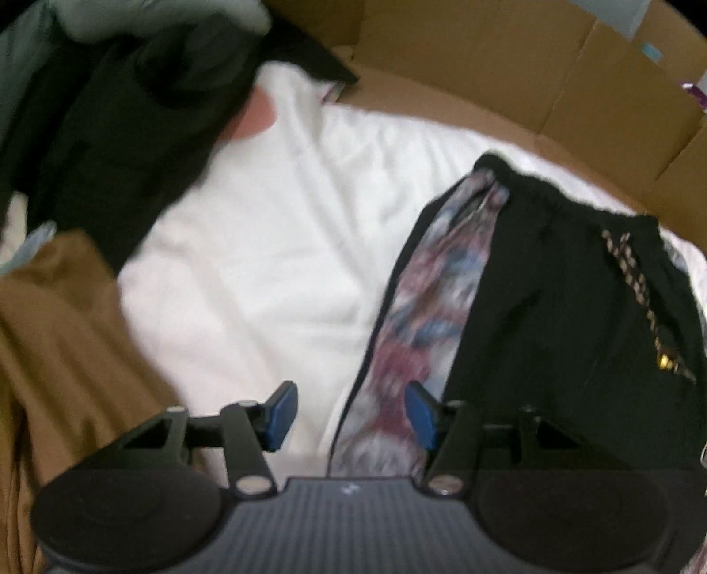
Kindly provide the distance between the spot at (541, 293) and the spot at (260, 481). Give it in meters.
approx 0.214 meters
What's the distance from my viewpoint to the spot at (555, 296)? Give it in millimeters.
Estimated at 204 millimeters.
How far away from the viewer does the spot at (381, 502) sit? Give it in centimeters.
It's 5.4 centimeters away.
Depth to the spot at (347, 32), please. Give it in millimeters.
Close to 342 millimeters.
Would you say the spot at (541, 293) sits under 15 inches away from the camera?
yes
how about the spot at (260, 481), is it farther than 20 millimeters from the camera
yes
